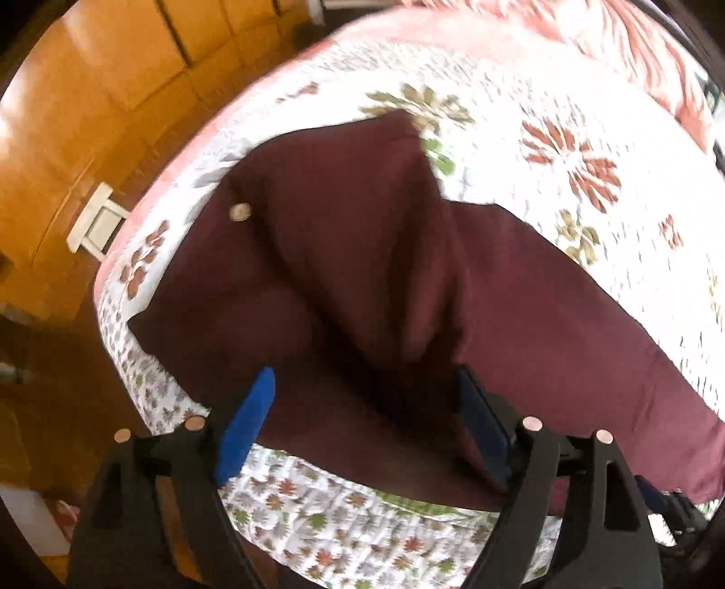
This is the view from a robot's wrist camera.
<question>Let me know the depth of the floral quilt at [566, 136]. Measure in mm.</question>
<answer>Estimated at 274 millimeters.</answer>
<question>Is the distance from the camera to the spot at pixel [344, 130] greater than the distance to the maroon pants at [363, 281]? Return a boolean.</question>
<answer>True</answer>
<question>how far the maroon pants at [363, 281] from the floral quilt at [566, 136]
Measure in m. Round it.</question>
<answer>Roughly 0.38 meters in a straight line.</answer>
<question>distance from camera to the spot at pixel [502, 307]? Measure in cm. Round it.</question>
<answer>Looks like 19 centimeters.</answer>
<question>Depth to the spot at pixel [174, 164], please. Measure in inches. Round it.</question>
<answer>The depth is 13 inches.</answer>
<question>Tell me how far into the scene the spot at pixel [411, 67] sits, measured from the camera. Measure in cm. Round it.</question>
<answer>Approximately 34 centimeters.</answer>
